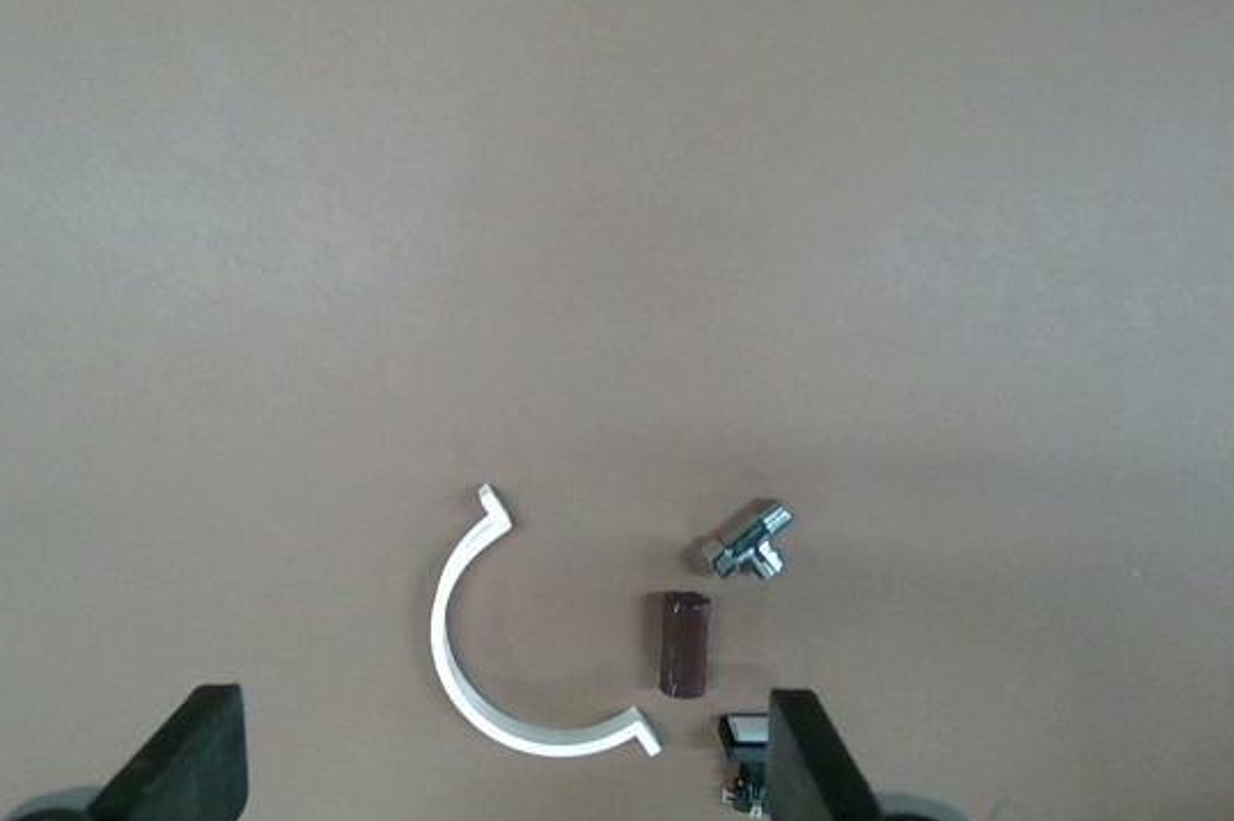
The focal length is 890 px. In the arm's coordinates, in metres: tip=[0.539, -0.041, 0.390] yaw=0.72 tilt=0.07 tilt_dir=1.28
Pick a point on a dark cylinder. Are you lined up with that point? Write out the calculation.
Dark cylinder: at (684, 608)
Spot straight below the gripper: (510, 469)
Error right in the picture ≈ 0.106 m
Error up in the picture ≈ -0.087 m
Picture right, in the arm's axes = (cos(yaw), sin(yaw)) = (cos(0.72), sin(0.72)) = (0.752, 0.659)
Picture up, in the arm's axes = (-sin(yaw), cos(yaw)) = (-0.659, 0.752)
Move = error right * picture right + error up * picture up = 0.106 * (0.752, 0.659) + (-0.087) * (-0.659, 0.752) = (0.137, 0.004) m
Target = tip + move = (0.539, -0.041) + (0.137, 0.004) = (0.676, -0.037) m
Distance to move = sqrt(0.137^2 + 0.004^2) = 0.137 m
Lined up (within 0.02 m)? 0.137 >= 0.02, so no
